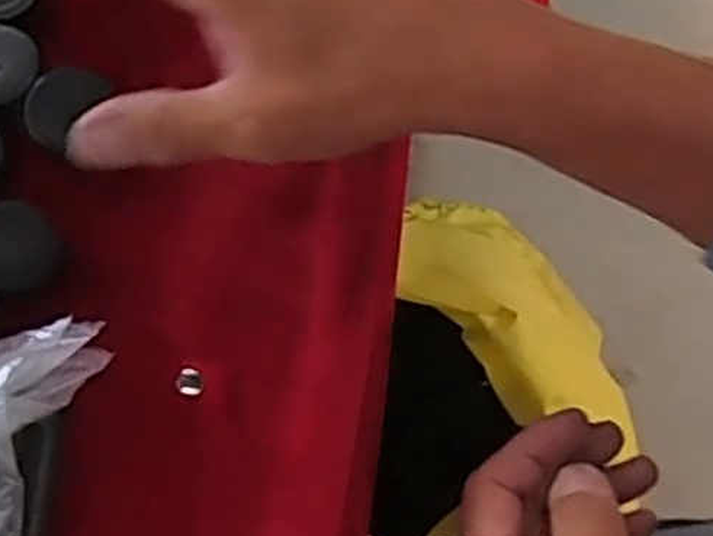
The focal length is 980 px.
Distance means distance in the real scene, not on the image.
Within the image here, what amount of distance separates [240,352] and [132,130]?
0.276 feet

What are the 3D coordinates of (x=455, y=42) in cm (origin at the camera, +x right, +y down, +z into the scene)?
(3.0, -6.8, 29.9)

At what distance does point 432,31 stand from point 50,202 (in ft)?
0.481

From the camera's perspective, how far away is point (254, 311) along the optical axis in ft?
1.119

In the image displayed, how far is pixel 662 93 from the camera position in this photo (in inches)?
12.39

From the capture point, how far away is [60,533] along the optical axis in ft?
1.038

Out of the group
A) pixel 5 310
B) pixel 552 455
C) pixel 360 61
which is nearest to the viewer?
pixel 360 61

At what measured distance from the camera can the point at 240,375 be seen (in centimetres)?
33.4

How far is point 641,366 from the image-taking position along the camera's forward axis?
108.5cm

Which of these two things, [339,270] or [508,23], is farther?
[339,270]

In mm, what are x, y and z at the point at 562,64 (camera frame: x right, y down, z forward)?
(64, -63, 308)

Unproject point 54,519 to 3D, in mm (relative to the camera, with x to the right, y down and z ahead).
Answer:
(-99, 82, 317)

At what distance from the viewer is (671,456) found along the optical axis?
1074 millimetres

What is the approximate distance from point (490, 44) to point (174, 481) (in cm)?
17.3

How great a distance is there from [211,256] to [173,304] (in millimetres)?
22

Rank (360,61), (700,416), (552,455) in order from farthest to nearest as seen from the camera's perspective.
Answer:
(700,416) > (552,455) > (360,61)

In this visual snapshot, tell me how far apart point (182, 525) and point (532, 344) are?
1.360 feet

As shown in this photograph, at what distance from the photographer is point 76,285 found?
1.106ft

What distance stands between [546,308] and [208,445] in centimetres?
47.8

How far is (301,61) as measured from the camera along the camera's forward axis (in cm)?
29.1

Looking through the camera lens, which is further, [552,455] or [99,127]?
[552,455]

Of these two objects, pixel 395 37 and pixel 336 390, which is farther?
pixel 336 390

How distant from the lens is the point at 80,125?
0.307 m
